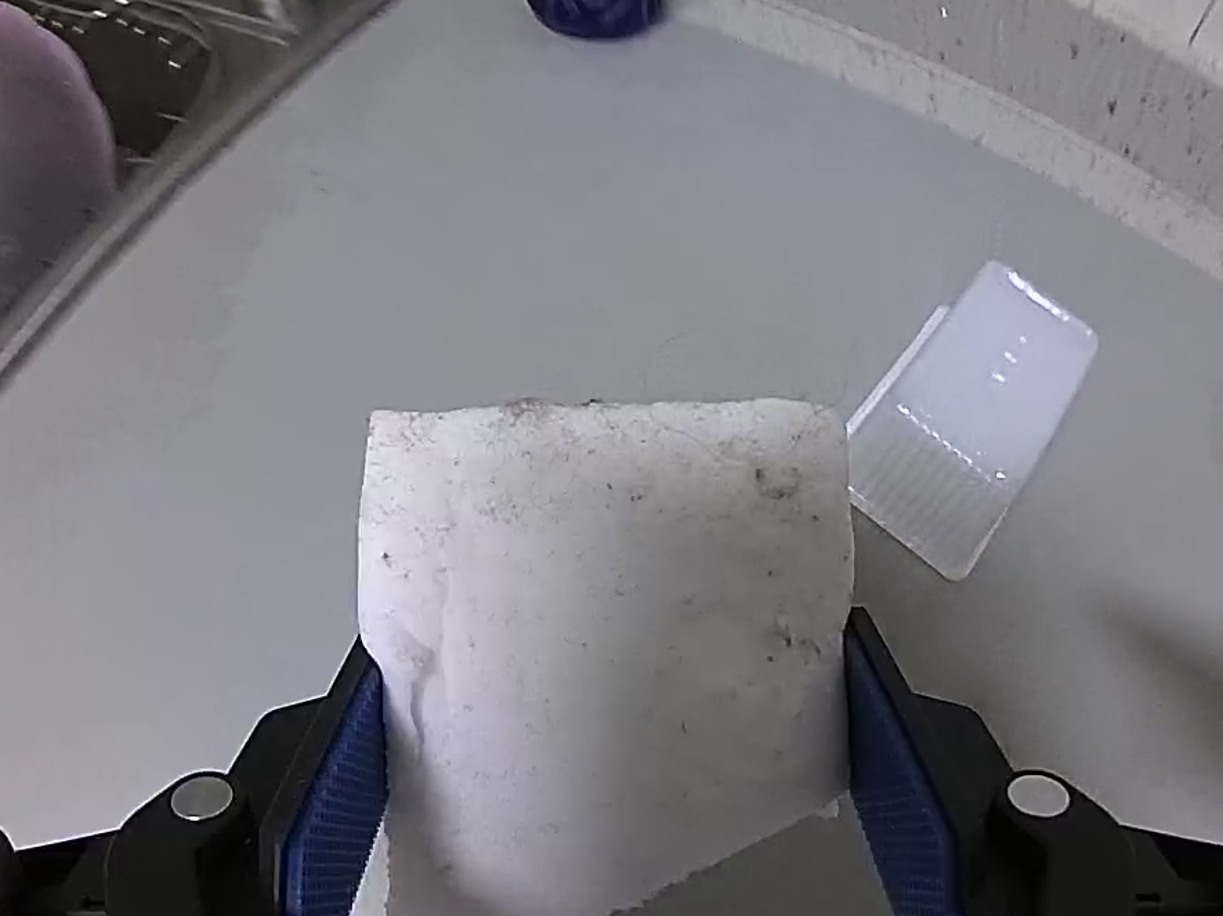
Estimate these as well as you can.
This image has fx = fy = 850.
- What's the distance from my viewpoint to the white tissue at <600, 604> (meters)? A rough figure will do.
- 0.10 meters.
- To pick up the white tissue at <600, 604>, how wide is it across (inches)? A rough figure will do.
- About 2 inches.
